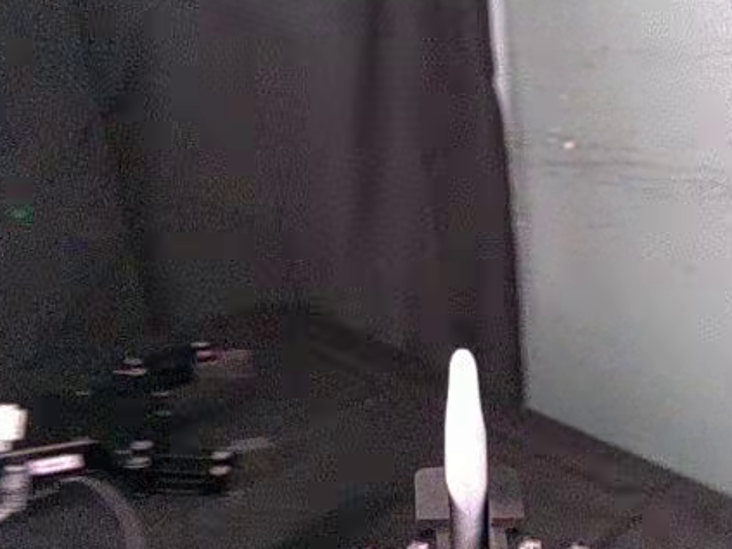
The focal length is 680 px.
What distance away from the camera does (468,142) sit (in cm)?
90.6

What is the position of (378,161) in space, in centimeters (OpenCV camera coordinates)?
(1.7, -15.3, 92.0)

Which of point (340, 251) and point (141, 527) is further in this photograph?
point (340, 251)

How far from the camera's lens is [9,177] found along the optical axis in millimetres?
769

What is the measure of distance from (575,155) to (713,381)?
319 mm

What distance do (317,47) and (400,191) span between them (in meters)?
0.219

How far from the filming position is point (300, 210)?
3.028 feet

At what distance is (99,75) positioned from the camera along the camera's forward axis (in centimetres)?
78.2

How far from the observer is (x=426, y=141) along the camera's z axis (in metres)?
0.915

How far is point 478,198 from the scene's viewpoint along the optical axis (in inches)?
36.30

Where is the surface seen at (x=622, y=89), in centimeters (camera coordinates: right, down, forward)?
(29.9, -21.6, 76.3)

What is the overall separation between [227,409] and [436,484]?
54.4cm

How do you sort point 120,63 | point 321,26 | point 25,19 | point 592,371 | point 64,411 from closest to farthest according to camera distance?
point 64,411 < point 25,19 < point 120,63 < point 321,26 < point 592,371

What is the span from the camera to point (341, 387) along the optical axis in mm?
683

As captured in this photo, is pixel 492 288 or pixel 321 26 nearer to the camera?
pixel 321 26

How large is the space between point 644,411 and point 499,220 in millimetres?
311

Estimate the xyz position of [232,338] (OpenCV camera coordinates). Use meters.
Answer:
(-0.159, 0.076, 0.843)

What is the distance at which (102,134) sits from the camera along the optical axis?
2.627 feet

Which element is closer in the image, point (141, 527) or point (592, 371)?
point (141, 527)

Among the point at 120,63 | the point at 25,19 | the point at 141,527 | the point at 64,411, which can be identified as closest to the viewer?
the point at 64,411

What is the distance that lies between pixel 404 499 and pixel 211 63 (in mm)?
573

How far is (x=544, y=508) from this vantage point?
465mm

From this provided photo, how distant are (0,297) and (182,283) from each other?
7.95 inches
